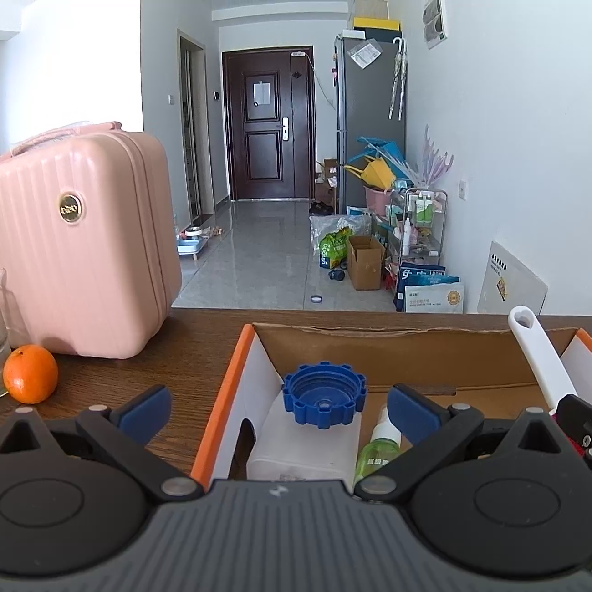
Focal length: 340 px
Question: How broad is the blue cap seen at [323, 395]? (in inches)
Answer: 2.1 in.

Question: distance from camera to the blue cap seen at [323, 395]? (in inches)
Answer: 8.4 in.

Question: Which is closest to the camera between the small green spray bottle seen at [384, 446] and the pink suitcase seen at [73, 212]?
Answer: The small green spray bottle.

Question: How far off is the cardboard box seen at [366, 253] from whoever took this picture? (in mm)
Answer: 2021 mm.

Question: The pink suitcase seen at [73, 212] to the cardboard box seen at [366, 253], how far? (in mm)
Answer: 1920 mm.

